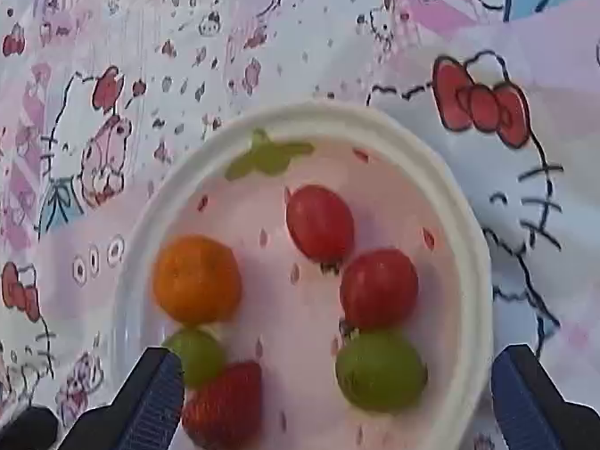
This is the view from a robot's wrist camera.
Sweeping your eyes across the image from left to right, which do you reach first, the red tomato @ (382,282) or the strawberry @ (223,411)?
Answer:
the strawberry
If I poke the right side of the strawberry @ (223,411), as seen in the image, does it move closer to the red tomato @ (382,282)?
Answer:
no
